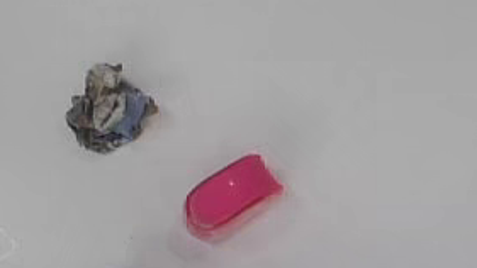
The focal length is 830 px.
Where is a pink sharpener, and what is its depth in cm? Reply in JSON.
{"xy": [231, 194], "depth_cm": 31.2}
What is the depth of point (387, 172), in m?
0.340
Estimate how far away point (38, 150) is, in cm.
36.2
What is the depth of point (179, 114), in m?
0.355
